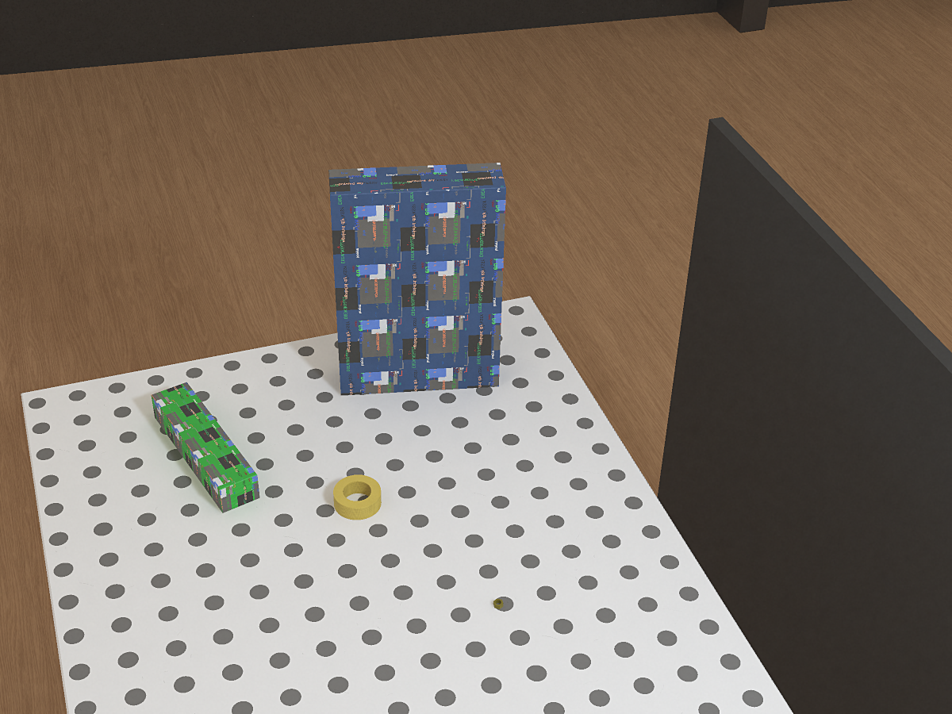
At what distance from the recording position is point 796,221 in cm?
168.3

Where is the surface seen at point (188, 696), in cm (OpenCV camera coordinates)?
(-28.3, 33.4, 138.4)

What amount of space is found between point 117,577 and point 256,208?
1.87 metres

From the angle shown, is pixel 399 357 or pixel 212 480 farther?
pixel 399 357

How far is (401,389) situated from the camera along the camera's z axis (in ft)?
5.74

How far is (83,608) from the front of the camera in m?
1.47

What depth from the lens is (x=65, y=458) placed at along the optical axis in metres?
1.65

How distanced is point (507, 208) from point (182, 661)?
2.03 meters

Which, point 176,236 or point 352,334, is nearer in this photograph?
point 352,334

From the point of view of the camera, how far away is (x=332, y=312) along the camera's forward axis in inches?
116.91

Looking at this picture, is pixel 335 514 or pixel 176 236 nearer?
pixel 335 514

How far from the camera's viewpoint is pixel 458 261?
1637mm

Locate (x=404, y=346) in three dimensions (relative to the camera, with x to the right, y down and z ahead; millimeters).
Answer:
(-86, -13, 1706)

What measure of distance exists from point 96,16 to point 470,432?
2476 millimetres

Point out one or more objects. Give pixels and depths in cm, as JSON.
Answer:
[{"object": "box", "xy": [205, 447], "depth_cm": 161.0}]

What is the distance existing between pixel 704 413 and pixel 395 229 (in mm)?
654

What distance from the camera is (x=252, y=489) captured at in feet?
5.21

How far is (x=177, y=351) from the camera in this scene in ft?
9.37
